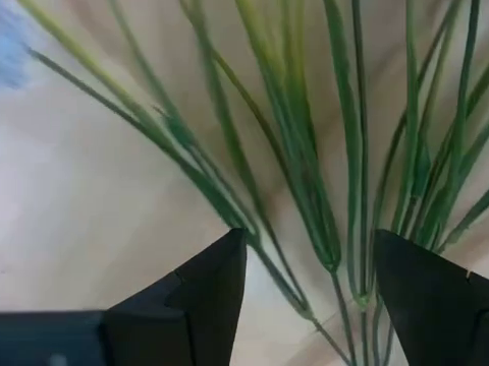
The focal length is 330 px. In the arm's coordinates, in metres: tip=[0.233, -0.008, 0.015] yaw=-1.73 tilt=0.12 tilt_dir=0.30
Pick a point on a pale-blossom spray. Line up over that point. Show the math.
Pale-blossom spray: pixel (288, 153)
Where the gripper would land: (309, 215)
Gap right in the image ≈ -0.008 m
Gap up in the image ≈ 0.026 m
Image right, in the arm's axes = (cos(yaw), sin(yaw)) = (cos(-1.73), sin(-1.73)) = (-0.159, -0.987)
Image up, in the arm's axes = (-sin(yaw), cos(yaw)) = (0.987, -0.159)
Move = gap right · image right + gap up · image up = -0.008 · (-0.159, -0.987) + 0.026 · (0.987, -0.159) = (0.027, 0.004) m
Goal = tip + move = (0.233, -0.008) + (0.027, 0.004) = (0.260, -0.004) m
Distance to move = √(0.027² + 0.004²) = 0.027 m
Already lined up (within 0.02 m)? 0.027 ≥ 0.02, so no
